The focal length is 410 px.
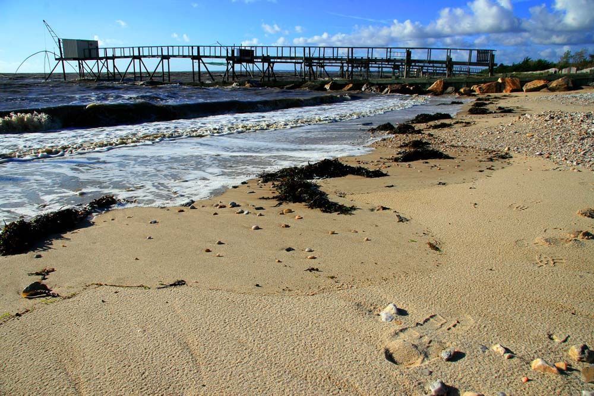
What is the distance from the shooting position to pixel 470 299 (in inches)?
91.0

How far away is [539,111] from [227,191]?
41.5 ft

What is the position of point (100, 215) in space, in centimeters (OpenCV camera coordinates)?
(-189, 17, 398)

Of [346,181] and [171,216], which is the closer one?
[171,216]

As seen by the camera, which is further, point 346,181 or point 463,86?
point 463,86

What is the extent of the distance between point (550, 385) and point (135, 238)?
2.93 m

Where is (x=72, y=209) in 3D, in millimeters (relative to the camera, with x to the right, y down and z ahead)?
(-2129, 113, 3924)

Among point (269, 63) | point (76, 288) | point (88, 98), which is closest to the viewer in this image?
point (76, 288)

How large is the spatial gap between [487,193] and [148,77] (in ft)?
205

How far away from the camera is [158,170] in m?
6.03

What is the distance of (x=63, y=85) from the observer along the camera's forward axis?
31.1 m

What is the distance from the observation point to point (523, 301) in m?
2.28

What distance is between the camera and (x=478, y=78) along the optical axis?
98.3 feet

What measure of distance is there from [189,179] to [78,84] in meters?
32.7

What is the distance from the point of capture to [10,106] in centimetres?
1612

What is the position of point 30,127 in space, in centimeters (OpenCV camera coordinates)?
(-714, -190, 1111)

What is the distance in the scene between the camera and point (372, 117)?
14.1 m

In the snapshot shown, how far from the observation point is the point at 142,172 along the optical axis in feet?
19.3

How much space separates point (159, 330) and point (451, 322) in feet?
4.82

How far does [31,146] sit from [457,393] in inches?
354

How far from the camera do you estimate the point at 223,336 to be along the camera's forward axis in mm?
2008

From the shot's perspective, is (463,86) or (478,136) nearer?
(478,136)

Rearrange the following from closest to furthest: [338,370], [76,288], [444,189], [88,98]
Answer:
[338,370]
[76,288]
[444,189]
[88,98]
